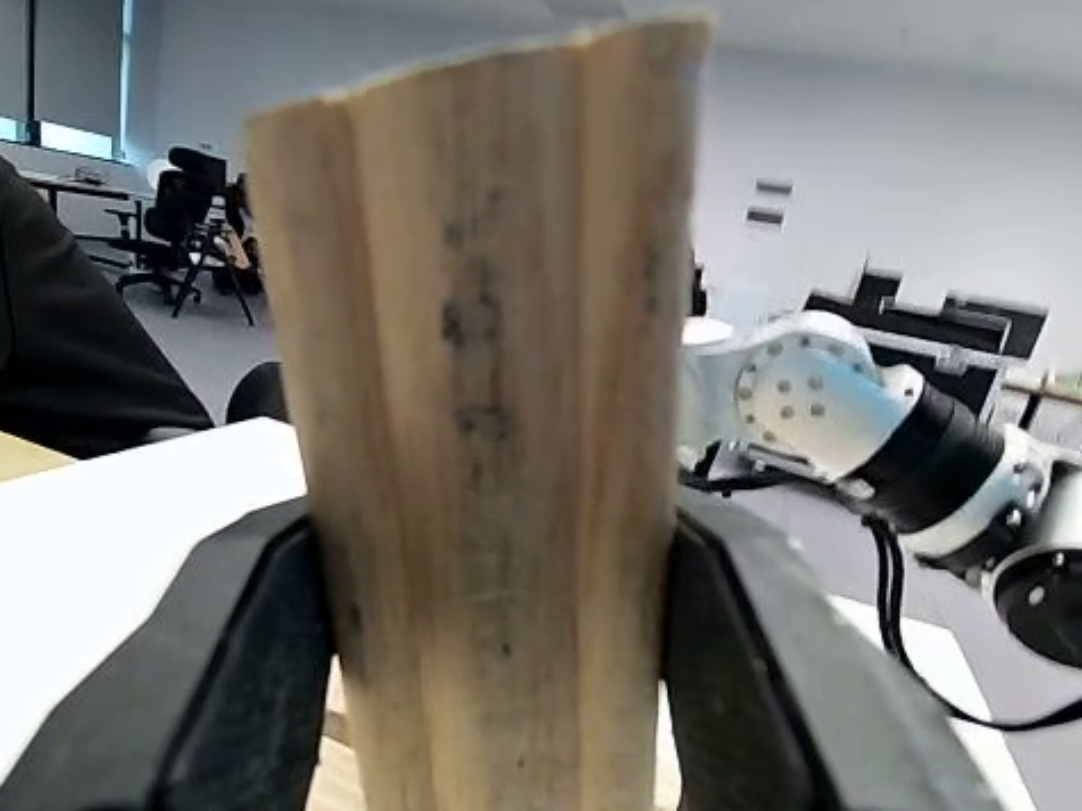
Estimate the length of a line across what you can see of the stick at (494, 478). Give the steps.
Actual span ≈ 4.1 cm
Endpoints: (308, 478), (673, 478)
Span in pixels = 673 - 308 = 365 px
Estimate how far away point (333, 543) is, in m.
0.081
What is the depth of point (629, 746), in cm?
8.7
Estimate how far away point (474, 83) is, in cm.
6.1
